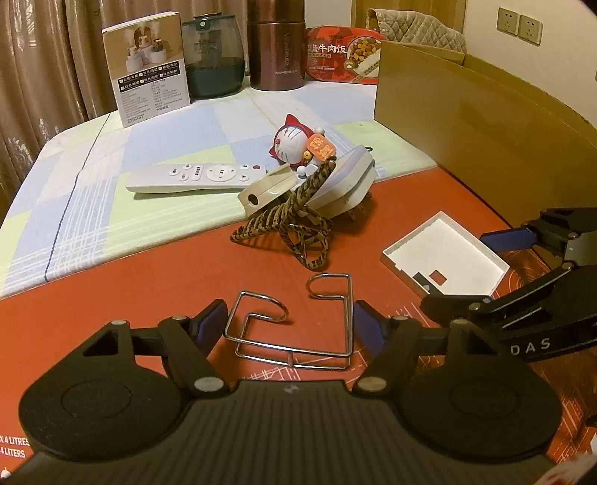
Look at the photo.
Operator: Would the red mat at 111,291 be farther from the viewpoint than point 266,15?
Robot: No.
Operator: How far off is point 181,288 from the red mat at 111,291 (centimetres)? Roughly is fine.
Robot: Roughly 6 centimetres.
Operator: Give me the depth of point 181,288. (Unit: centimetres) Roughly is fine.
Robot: Approximately 19 centimetres.
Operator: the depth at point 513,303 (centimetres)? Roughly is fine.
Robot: That's 11 centimetres.
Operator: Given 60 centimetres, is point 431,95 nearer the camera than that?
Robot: Yes.
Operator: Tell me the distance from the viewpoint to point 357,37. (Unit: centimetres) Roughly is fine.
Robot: Depth: 47 centimetres.
